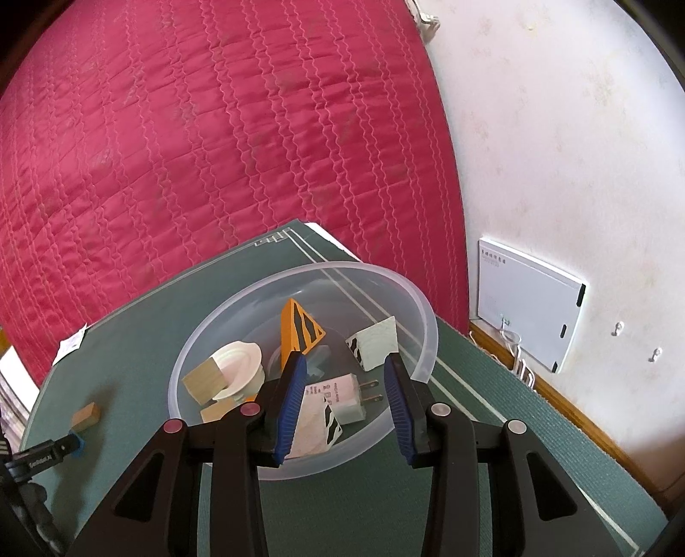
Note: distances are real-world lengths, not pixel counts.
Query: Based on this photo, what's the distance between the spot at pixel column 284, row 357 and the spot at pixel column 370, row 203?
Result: ~0.536 m.
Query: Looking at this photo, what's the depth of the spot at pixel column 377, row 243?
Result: ~0.693 m.
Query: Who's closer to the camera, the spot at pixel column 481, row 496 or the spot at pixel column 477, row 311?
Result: The spot at pixel column 481, row 496.
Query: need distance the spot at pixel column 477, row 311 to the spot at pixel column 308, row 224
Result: ~0.741 m.
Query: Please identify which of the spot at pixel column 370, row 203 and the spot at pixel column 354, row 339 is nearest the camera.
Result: The spot at pixel column 354, row 339.
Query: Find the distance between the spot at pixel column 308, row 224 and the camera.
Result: ~0.545 m.
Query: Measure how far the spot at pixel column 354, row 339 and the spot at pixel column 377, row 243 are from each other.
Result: ~0.540 m.
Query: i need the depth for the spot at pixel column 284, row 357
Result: ~0.199 m.
